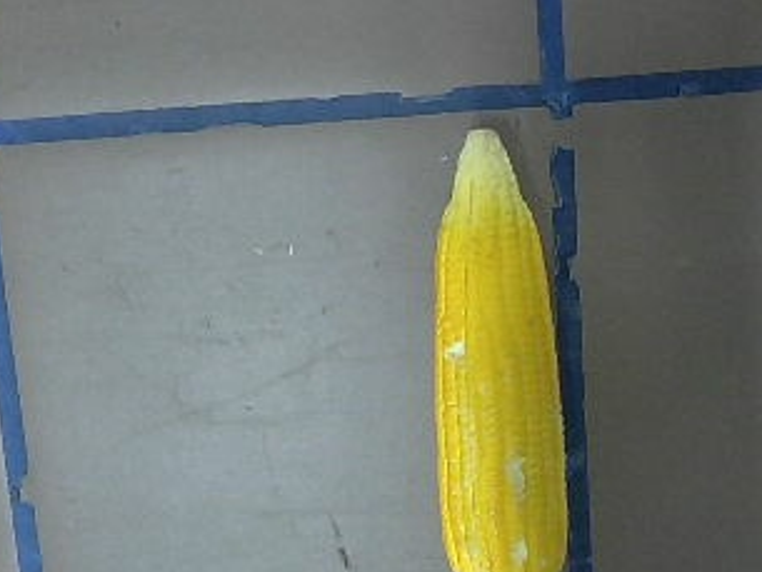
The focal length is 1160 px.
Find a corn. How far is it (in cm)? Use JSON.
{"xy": [498, 418], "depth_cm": 44.0}
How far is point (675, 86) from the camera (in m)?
0.463
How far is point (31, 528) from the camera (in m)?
0.505
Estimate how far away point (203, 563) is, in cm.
50.6
